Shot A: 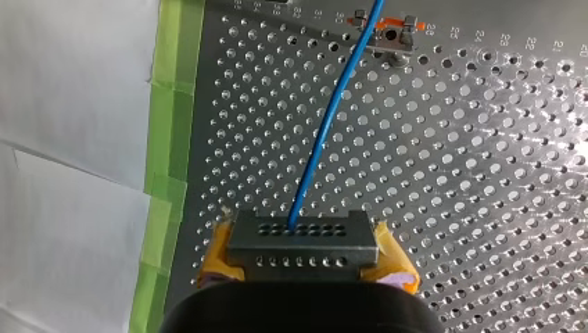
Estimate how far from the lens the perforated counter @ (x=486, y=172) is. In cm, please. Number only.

36.6

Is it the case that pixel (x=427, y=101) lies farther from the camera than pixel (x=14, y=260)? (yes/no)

No.

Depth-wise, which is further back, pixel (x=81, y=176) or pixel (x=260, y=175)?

pixel (x=81, y=176)

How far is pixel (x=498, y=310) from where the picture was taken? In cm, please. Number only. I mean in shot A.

38.4

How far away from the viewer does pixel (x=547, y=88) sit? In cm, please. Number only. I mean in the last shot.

34.2

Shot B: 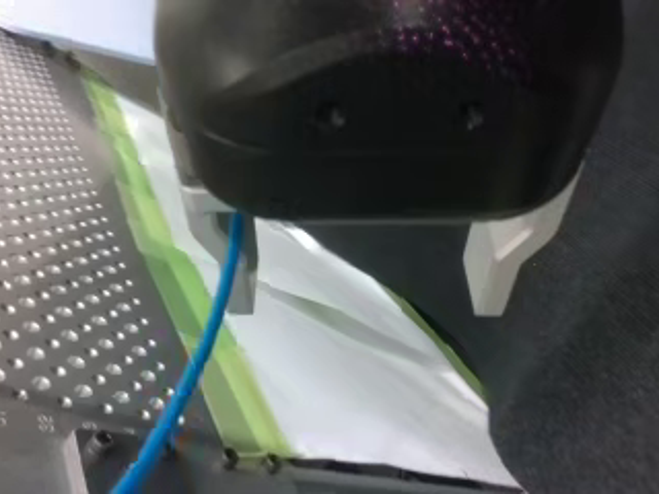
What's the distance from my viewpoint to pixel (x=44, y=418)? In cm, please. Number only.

26.0

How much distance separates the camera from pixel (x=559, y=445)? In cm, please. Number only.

55.3

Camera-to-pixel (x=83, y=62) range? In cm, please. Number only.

81.6

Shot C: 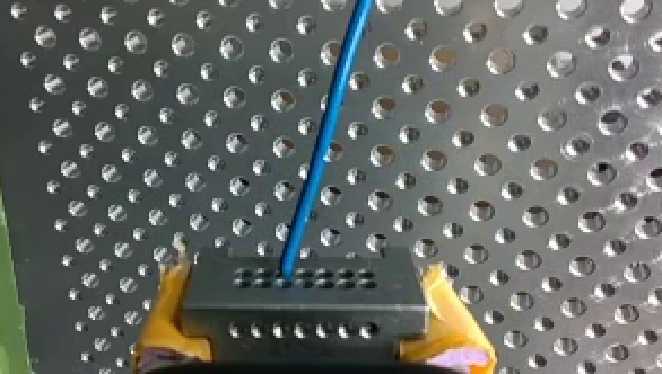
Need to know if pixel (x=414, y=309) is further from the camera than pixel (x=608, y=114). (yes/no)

No.

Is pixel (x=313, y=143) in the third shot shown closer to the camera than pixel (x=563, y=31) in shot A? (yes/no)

Yes.

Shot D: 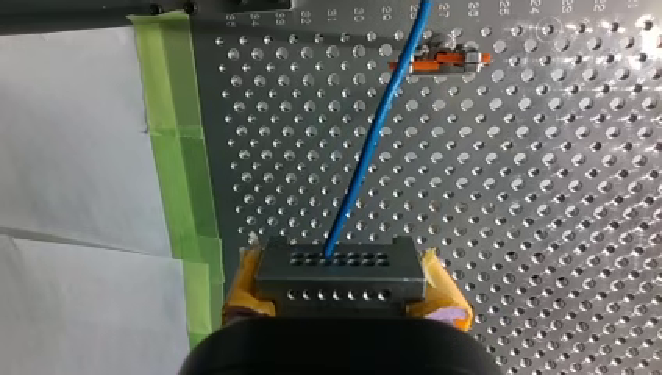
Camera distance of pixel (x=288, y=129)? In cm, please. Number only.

38.3

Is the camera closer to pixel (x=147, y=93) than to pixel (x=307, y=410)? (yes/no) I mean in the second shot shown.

No.

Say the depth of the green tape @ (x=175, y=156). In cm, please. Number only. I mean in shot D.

41.3

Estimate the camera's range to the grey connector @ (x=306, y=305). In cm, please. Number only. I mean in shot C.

11.2

